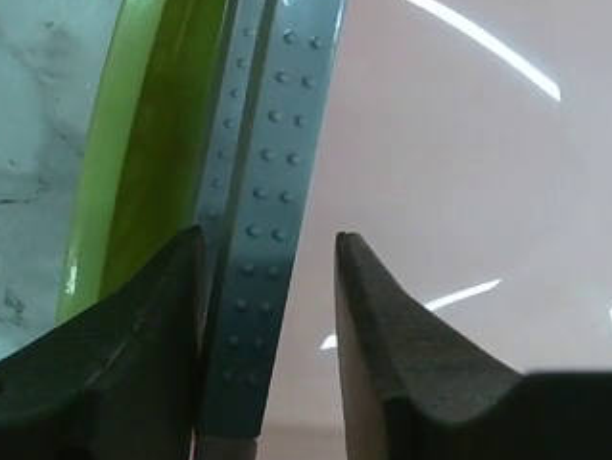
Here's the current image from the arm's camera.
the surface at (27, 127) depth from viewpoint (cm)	22.5
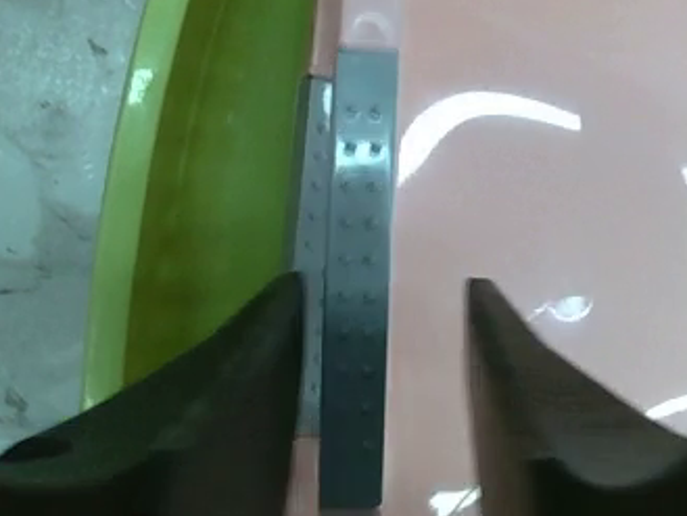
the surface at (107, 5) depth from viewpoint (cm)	24.5
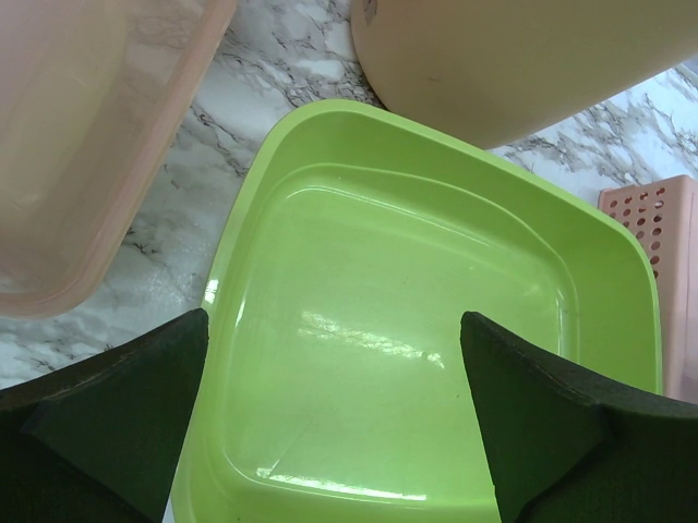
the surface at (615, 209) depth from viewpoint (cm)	45.1
